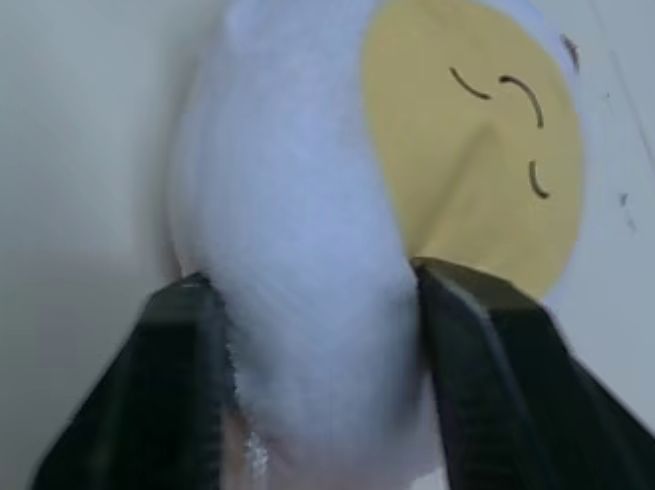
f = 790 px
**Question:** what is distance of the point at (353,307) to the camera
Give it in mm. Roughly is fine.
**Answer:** I'd say 92mm.

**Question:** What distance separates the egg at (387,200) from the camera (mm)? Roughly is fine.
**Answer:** Approximately 98mm.

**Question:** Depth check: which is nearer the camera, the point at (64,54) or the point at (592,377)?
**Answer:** The point at (592,377) is in front.

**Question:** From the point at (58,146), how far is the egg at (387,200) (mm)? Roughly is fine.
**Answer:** I'd say 50mm.

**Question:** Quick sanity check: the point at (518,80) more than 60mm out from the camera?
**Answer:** Yep.

